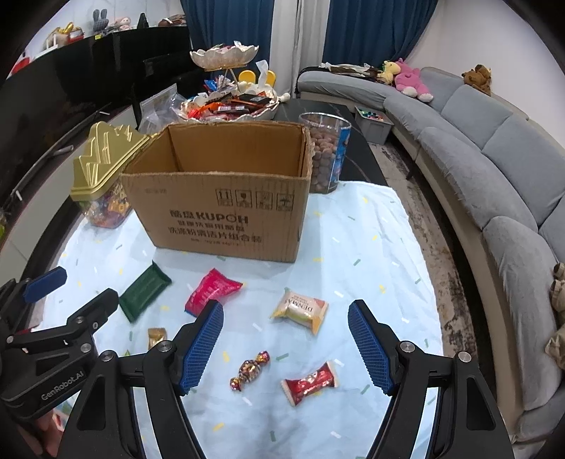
### Distance of the surface at (209, 125) from the lens? Roughly is fine.
~29 cm

### Please tell me the depth of the surface at (262, 406) as seen from the camera. Roughly is fine.
~19 cm

### Could you check if the surface at (237, 113) is closer to the camera than 30 cm? Write 1 for yes and 0 for no.
0

### What's the depth to the surface at (432, 260)? Roughly is fine.
~83 cm

### Report the depth value at the surface at (229, 252). Roughly is fine.
~30 cm

### From where this photo was taken, how far away is the surface at (340, 208)? Roughly is fine.
~39 cm

